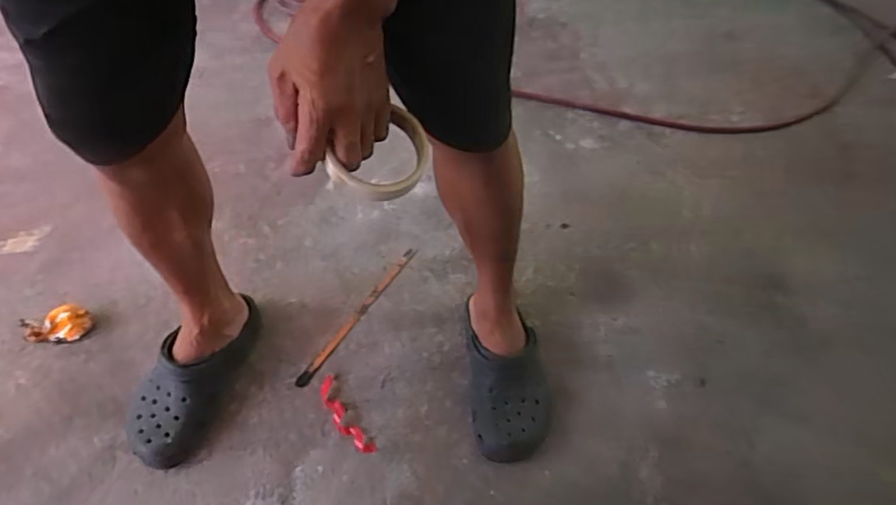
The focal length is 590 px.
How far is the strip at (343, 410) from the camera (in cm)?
84.8
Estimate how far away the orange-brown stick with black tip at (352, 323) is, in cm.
94.8
